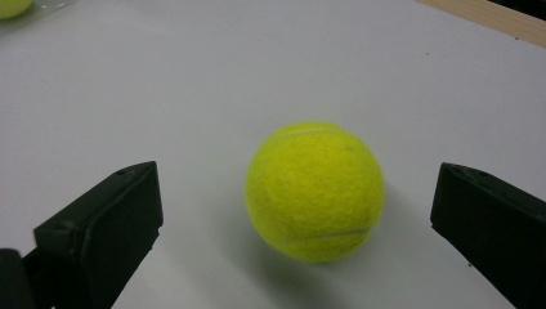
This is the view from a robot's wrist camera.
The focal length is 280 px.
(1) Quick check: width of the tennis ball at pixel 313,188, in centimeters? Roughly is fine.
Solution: 6 cm
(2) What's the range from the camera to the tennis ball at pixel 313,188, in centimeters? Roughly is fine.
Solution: 11 cm
